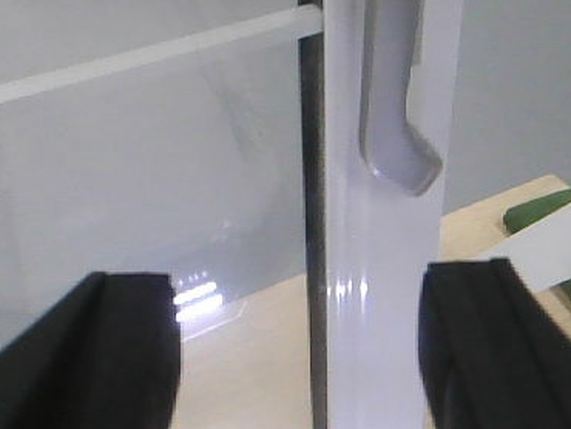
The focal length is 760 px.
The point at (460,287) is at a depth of 10.1 centimetres.
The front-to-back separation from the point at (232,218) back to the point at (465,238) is 101.7 centimetres.
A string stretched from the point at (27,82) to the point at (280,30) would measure 11.8 centimetres.
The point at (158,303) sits 10.5 centimetres from the camera.
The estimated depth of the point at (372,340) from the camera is 54.6 centimetres.
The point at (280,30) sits 35.9 centimetres from the camera.
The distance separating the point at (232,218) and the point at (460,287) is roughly 32.9 centimetres.
